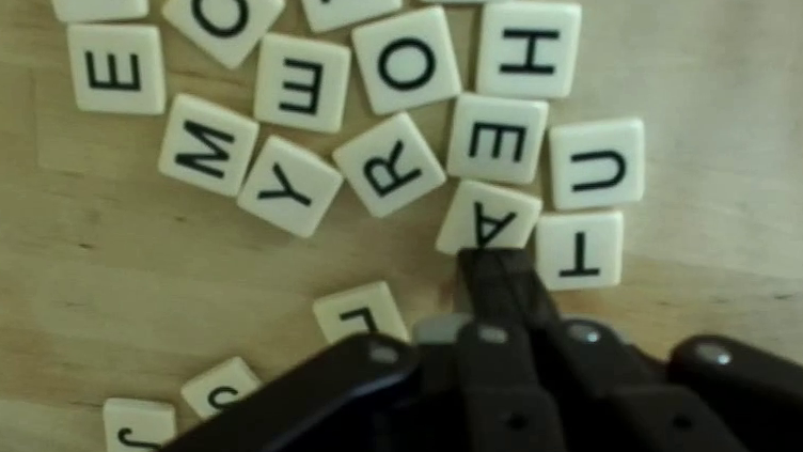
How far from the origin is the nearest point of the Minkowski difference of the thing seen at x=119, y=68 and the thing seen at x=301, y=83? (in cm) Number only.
2.0

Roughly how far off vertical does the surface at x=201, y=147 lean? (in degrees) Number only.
89

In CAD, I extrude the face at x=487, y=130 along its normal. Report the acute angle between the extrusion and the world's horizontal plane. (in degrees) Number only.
89

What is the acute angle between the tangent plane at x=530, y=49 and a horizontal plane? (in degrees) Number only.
0

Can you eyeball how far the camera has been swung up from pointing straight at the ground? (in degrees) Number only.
27

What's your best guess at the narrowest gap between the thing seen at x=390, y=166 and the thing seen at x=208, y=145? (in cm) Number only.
1.7

